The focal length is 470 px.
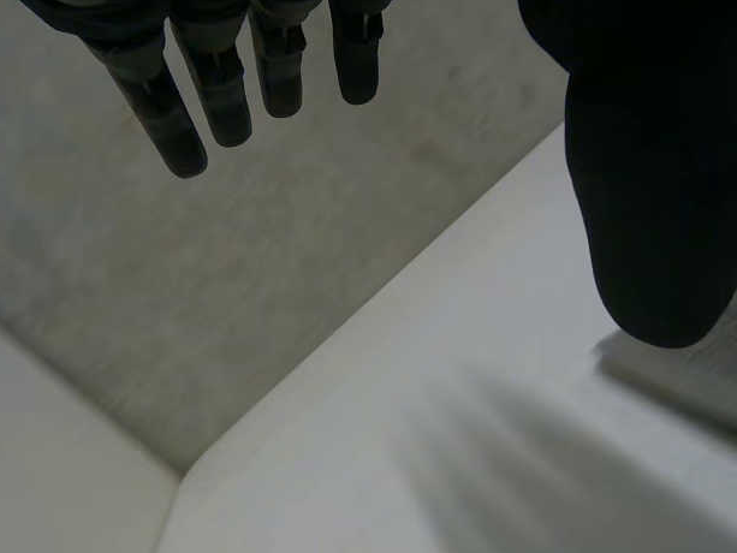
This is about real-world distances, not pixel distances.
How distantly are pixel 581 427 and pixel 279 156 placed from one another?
1.778 feet

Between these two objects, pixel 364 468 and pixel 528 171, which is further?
pixel 528 171

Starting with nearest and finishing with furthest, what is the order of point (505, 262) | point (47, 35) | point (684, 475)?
point (684, 475), point (505, 262), point (47, 35)

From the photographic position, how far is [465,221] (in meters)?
0.68

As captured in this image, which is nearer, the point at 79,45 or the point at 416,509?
the point at 416,509

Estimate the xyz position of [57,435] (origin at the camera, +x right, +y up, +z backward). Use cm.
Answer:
(-37.2, -19.1, -56.0)

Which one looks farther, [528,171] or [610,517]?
[528,171]

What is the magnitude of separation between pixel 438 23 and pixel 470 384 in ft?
1.83

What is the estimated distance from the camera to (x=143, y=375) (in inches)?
26.45

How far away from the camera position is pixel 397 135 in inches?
27.23

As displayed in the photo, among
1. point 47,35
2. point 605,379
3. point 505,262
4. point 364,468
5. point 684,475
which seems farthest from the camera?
point 47,35

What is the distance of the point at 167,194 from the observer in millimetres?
643

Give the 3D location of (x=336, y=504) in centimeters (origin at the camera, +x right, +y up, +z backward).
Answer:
(-2.4, -16.7, -34.2)

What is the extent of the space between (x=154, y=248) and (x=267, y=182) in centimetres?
18.0

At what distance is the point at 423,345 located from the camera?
0.45 metres

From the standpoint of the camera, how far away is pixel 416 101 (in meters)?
0.69

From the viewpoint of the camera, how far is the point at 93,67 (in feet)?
1.98

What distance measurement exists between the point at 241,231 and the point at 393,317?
26.0cm

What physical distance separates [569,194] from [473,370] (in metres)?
0.24

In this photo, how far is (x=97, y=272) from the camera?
2.100 ft

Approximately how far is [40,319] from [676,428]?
72.1cm

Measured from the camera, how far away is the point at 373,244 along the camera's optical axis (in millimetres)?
709

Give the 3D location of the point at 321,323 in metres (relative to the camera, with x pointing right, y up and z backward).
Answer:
(-0.070, -0.072, -0.711)
